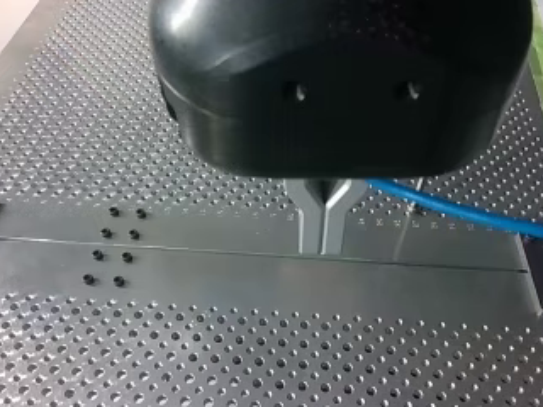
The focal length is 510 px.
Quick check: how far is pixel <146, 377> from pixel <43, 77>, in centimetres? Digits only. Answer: 49.7
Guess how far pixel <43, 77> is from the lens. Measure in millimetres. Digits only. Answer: 754
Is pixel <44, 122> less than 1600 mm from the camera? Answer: yes
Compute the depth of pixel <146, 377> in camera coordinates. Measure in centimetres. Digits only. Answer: 45.7
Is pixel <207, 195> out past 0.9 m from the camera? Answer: no
